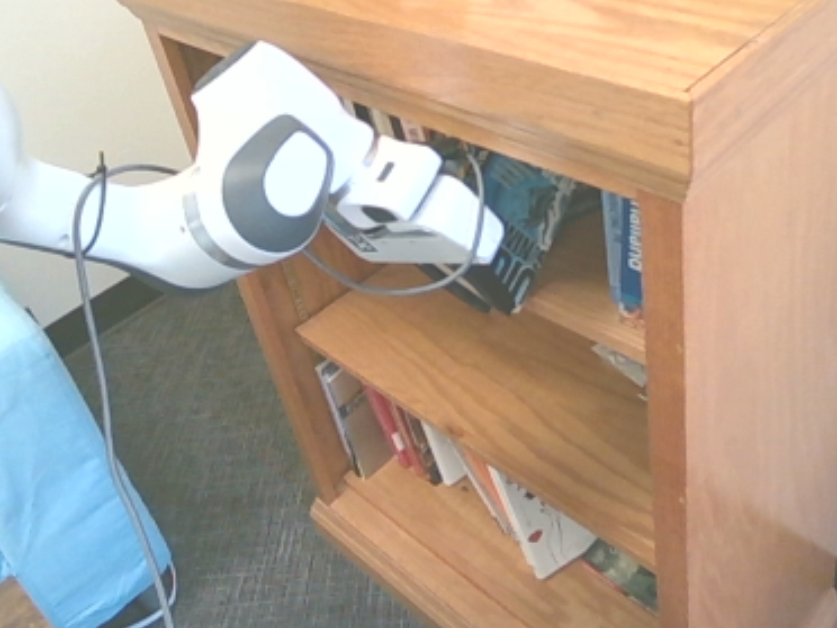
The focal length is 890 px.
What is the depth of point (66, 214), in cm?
64.4
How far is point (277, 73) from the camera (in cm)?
68.9
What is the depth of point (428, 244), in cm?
76.0
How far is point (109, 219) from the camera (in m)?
0.673
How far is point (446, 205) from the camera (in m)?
0.713
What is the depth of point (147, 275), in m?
0.704
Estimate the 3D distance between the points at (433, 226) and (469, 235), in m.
0.032
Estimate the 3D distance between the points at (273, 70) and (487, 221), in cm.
20.8
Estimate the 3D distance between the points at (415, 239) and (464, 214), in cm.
6.9
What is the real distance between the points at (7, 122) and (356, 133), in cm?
27.4
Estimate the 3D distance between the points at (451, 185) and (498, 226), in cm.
5.3
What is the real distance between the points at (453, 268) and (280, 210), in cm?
21.2
